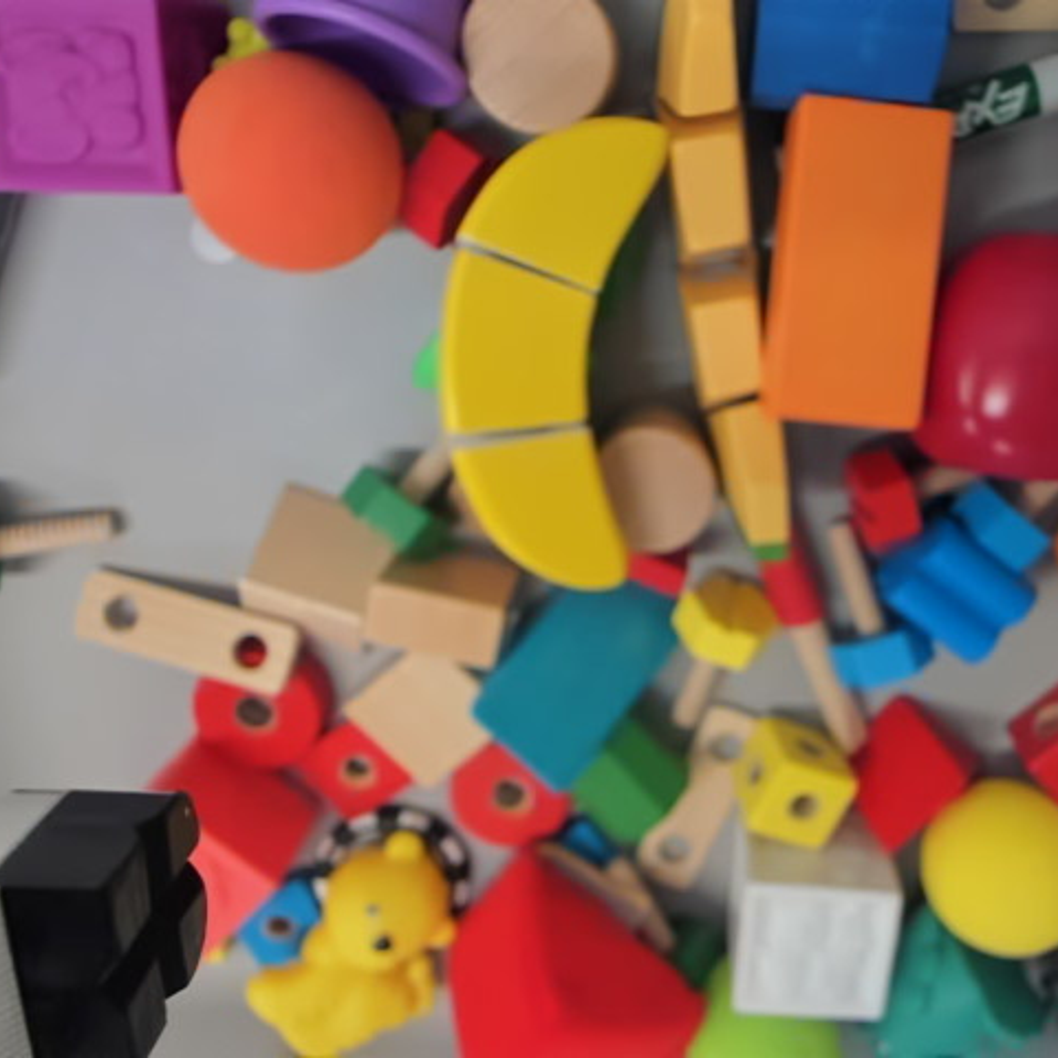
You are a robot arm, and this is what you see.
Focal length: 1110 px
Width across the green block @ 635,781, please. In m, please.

Roughly 0.032 metres

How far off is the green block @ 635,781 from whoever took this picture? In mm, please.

Roughly 403 millimetres

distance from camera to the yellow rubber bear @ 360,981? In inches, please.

Roughly 17.2 inches

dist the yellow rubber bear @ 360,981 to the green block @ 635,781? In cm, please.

Roughly 14.2 centimetres

